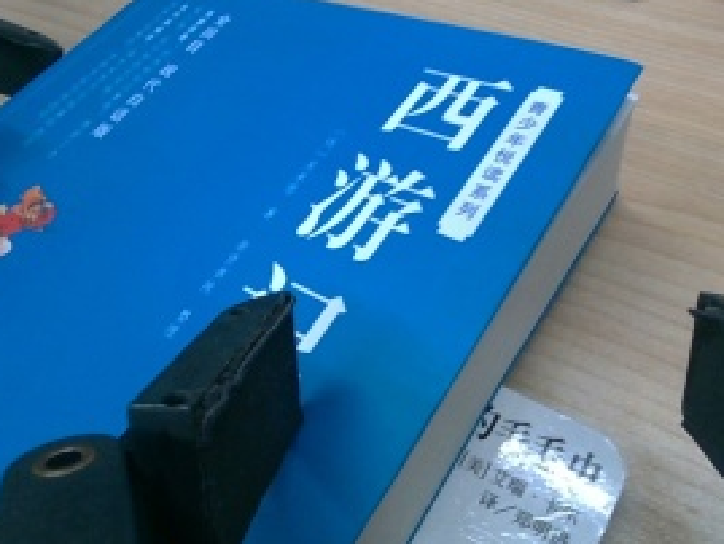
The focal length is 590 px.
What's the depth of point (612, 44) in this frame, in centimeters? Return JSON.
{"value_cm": 19.7}
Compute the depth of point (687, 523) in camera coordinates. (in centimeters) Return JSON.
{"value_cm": 11.3}
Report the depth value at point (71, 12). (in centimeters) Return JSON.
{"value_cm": 31.2}
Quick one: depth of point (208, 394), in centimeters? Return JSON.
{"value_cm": 6.5}
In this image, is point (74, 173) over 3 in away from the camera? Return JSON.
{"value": true}
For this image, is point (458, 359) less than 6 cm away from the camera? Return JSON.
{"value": false}
